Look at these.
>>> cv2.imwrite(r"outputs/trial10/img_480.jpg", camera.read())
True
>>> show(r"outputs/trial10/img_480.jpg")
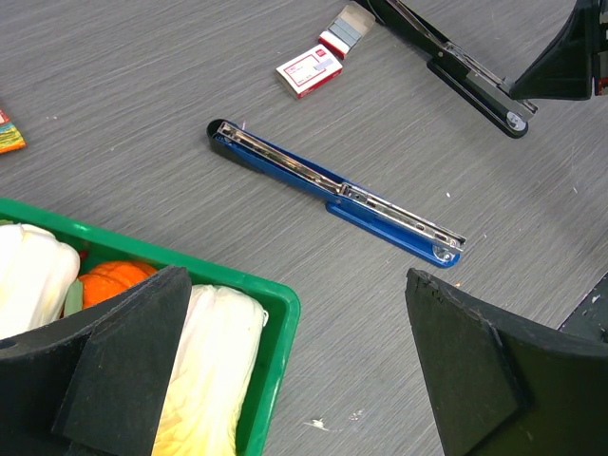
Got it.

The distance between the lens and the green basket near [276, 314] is 296 mm.
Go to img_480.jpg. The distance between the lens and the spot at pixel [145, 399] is 108 mm.
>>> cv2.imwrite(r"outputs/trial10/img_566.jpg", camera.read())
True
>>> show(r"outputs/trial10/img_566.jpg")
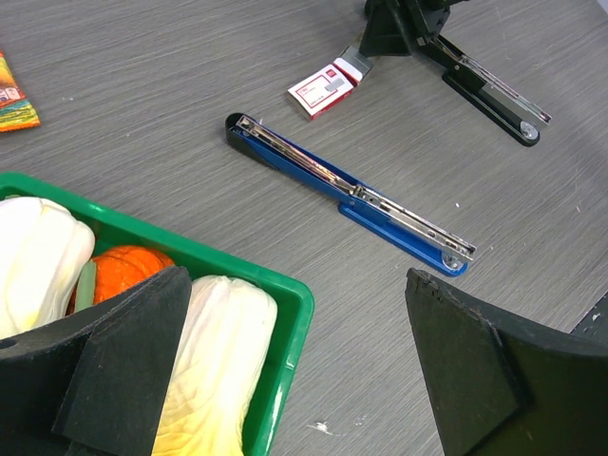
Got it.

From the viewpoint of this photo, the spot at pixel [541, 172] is 481 mm away.
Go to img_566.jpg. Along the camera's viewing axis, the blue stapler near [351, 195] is 365 mm out.
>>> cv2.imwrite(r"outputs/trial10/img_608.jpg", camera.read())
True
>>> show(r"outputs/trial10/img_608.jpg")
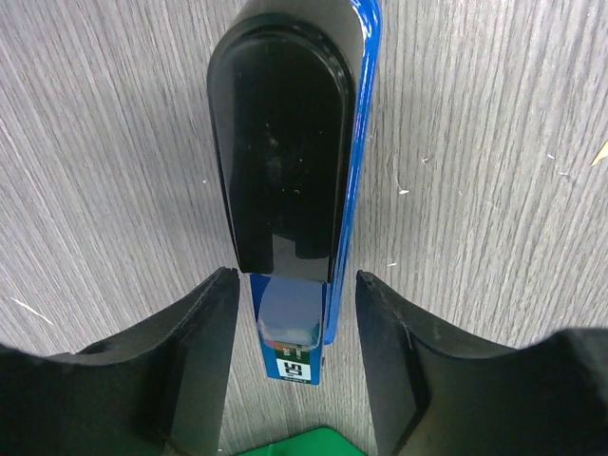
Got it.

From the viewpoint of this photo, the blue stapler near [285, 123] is 66 mm away.
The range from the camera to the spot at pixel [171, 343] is 75 mm.
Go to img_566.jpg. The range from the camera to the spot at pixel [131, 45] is 375 mm.
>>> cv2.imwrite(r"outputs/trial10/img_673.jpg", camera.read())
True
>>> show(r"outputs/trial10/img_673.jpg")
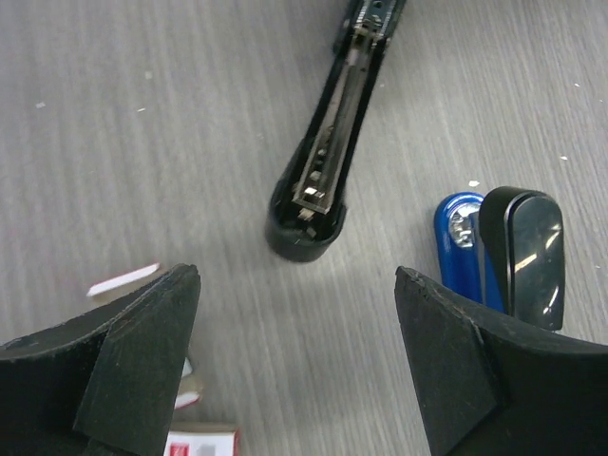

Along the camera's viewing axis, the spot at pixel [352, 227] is 220 mm out.
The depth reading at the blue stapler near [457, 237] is 213 mm.
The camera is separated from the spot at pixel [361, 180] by 223 mm.
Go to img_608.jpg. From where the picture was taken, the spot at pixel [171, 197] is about 156 mm away.
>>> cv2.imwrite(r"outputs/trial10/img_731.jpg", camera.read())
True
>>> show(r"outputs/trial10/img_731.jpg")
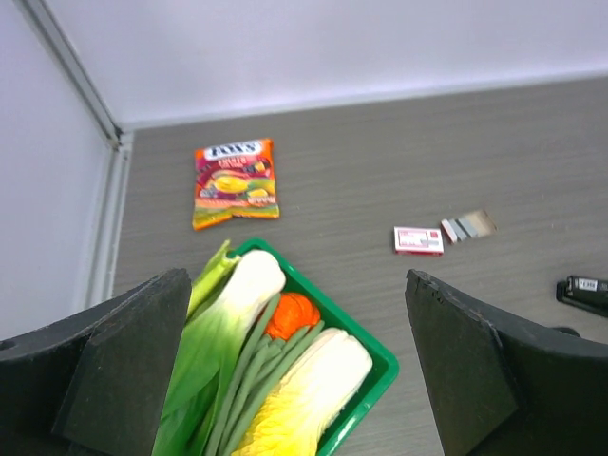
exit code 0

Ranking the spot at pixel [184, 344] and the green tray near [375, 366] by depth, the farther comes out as the green tray near [375, 366].
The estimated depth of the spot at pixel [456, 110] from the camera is 707 mm.
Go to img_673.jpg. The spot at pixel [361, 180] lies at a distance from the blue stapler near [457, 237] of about 64 mm.
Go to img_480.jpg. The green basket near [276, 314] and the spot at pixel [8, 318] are 170 mm apart.
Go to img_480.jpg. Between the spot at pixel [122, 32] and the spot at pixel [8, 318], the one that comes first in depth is the spot at pixel [8, 318].
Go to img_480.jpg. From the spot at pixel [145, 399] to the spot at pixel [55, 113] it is 347 mm.
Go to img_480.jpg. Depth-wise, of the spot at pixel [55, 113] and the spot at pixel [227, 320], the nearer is the spot at pixel [227, 320].
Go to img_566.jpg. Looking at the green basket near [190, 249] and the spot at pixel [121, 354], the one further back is the green basket near [190, 249].
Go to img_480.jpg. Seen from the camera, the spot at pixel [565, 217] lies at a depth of 453 mm.
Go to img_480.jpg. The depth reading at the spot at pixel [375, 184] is 406 mm.
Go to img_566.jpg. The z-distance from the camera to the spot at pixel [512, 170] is 468 mm.
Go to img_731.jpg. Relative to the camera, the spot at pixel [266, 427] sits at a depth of 339 mm.
